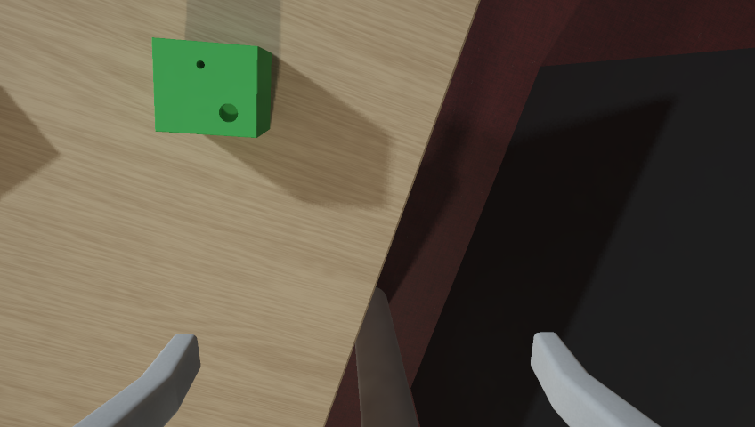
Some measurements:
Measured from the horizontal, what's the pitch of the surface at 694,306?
90 deg

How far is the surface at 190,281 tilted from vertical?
90 deg

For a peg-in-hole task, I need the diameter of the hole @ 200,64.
0.5 cm

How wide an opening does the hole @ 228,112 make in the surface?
1.3 cm

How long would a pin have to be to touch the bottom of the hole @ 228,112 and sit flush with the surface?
0.7 cm

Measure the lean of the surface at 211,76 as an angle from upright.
90 deg

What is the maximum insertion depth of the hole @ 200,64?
0.9 cm

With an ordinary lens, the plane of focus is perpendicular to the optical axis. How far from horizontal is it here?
16 deg

